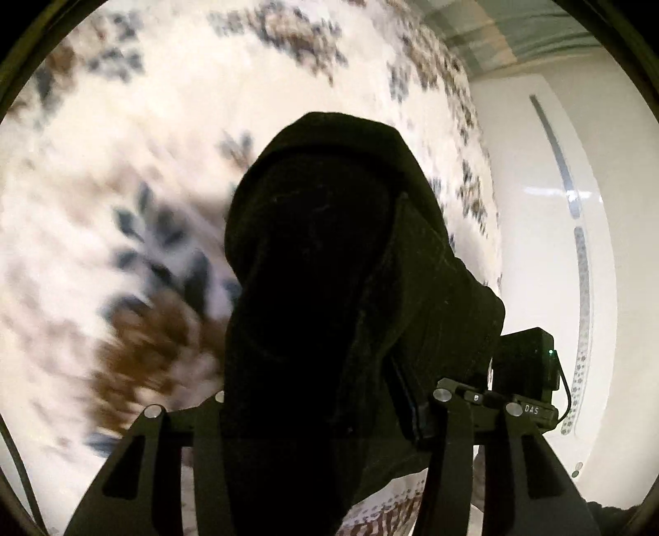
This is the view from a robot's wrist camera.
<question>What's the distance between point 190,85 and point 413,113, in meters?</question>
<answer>Around 0.389 meters.</answer>
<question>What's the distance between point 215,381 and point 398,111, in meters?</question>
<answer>Around 0.456 meters.</answer>
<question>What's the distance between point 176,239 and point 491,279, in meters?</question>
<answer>Around 0.722 meters.</answer>
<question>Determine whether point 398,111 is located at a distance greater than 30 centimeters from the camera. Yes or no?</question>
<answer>yes</answer>
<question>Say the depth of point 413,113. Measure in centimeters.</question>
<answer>38.4 centimeters, roughly.</answer>
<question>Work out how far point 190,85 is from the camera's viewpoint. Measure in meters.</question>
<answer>I'd estimate 0.154 meters.</answer>
